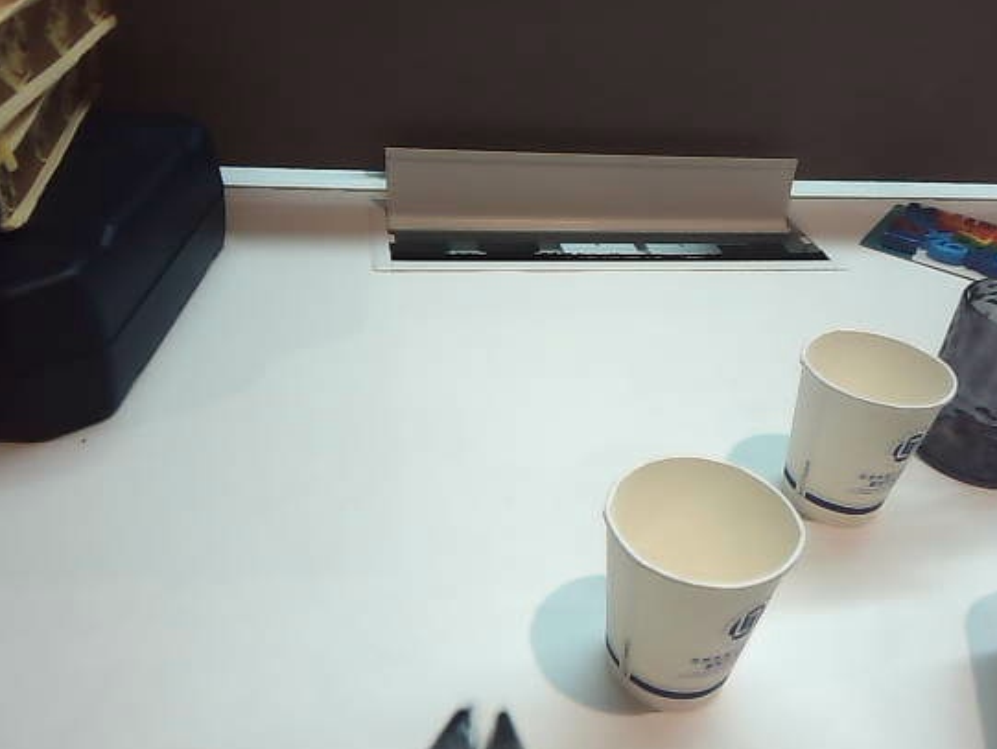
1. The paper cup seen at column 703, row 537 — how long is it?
The length of the paper cup seen at column 703, row 537 is about 9.8cm.
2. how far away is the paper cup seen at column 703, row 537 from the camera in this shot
The paper cup seen at column 703, row 537 has a depth from the camera of 35.7cm.
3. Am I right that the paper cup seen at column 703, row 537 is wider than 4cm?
Yes.
